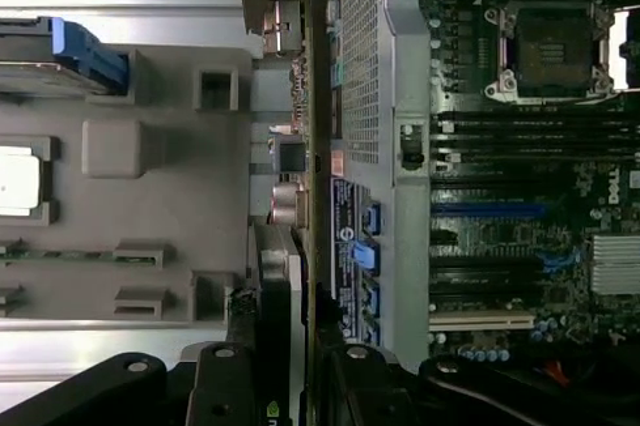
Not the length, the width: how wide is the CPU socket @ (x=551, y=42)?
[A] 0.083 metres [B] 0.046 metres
[A] 0.083 metres
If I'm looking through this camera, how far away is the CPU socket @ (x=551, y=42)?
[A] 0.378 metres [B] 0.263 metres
[A] 0.378 metres
